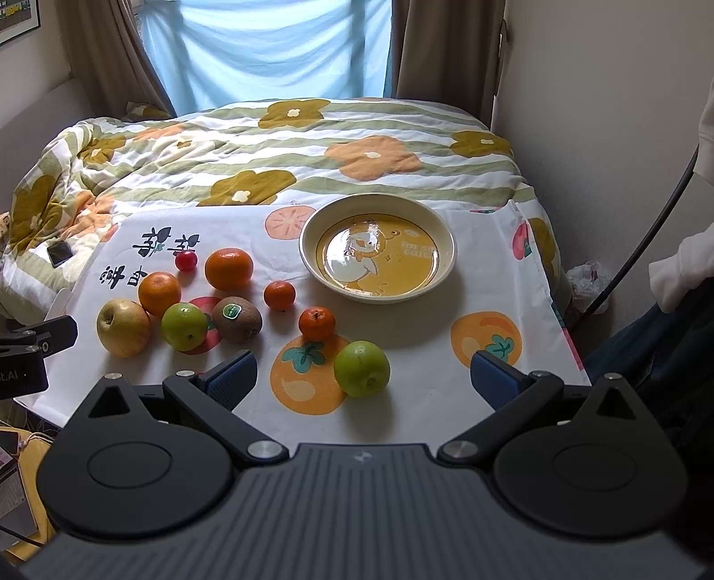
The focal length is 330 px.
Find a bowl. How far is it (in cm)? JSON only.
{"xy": [375, 248], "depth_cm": 44.3}
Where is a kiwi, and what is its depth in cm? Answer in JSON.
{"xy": [236, 319], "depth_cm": 32.9}
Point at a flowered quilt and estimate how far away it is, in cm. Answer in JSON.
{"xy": [102, 171], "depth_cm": 91.1}
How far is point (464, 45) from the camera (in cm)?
120.1
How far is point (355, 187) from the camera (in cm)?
86.2
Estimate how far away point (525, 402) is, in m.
0.072
